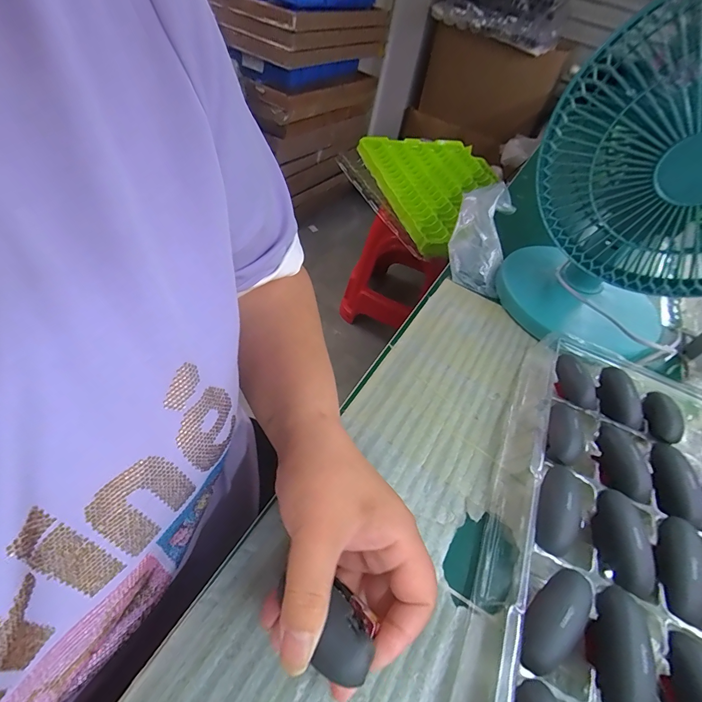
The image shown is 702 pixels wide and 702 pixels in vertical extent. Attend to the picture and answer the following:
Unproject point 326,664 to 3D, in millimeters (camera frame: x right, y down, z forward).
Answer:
(-12, 151, 180)

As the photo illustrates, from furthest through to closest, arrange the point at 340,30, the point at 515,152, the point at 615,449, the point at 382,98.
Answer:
the point at 382,98, the point at 515,152, the point at 340,30, the point at 615,449

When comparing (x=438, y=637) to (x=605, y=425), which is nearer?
(x=438, y=637)

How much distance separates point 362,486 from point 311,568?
47 mm

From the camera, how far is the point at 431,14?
1.567m

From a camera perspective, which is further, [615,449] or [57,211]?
[615,449]

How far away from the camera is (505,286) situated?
0.463m

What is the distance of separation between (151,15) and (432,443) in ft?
1.043

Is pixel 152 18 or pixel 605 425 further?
pixel 605 425

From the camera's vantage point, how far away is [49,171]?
0.441 ft

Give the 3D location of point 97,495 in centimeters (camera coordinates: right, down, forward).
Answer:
(-11.4, 6.5, 16.8)

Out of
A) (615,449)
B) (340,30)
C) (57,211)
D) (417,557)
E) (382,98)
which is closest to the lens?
(57,211)

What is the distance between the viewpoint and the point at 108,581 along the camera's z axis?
18.4 cm

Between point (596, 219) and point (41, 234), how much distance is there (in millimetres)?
422

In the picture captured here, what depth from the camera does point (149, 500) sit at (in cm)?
18.6

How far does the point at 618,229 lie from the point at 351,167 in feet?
3.189

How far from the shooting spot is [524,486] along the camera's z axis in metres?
0.318

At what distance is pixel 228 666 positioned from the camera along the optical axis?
21.6cm

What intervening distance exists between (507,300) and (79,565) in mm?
457

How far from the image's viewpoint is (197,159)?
0.589 ft

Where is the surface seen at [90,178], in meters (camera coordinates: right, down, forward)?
(-0.100, -0.067, 0.144)

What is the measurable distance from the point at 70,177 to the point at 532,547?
1.068 ft

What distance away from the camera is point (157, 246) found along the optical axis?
0.171 m
